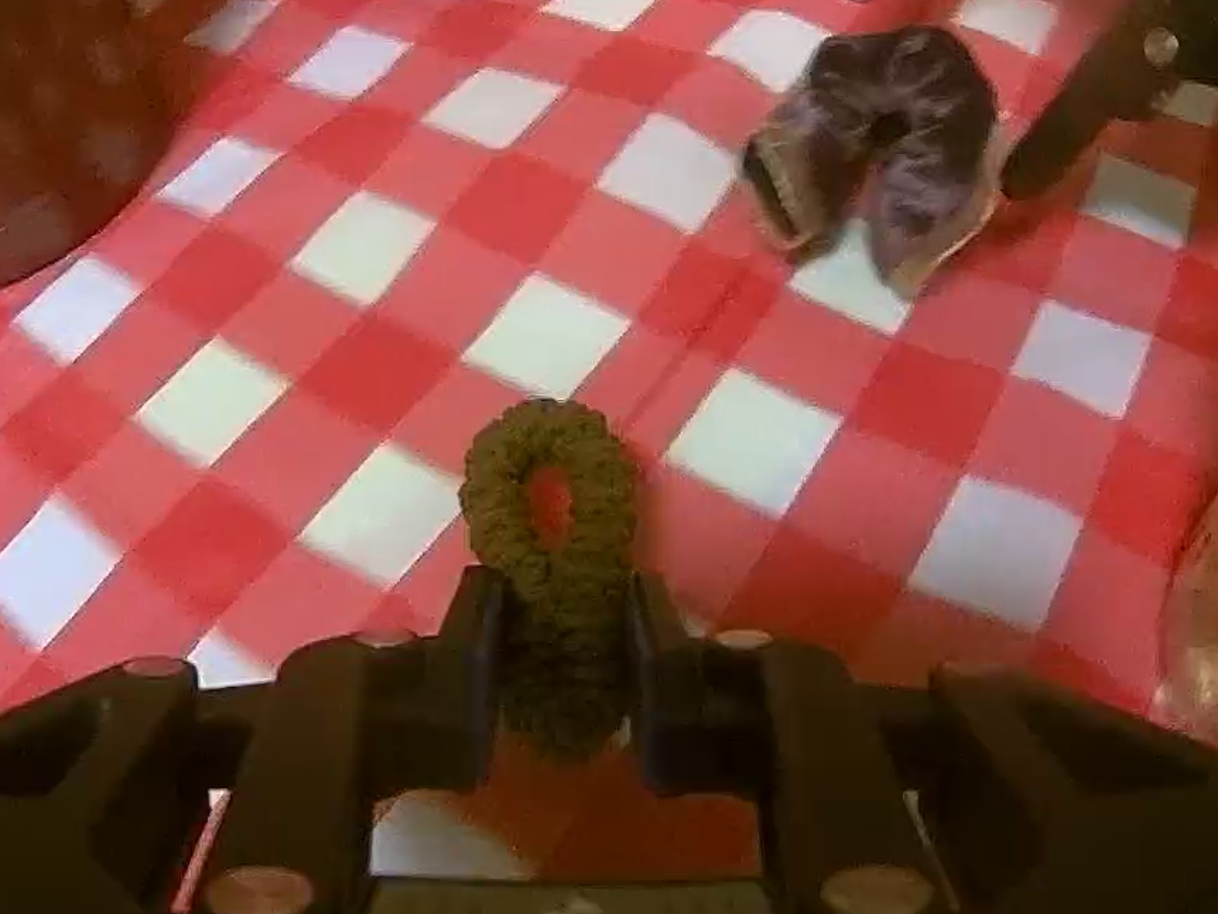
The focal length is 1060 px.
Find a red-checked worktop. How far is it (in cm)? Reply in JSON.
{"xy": [373, 236], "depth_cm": 26.0}
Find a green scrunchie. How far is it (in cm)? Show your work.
Pixel: (550, 561)
Edges: (552, 400), (552, 756)
Size in the image = 756 - 400 = 356 px
Physical size ~ 5.5 cm
Distance = focal length * physical size / size in the image = 1060 * 5.5 / 356 = 16.4 cm
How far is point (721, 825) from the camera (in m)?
0.17
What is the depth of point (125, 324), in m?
0.25
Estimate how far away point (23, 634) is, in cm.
19.5
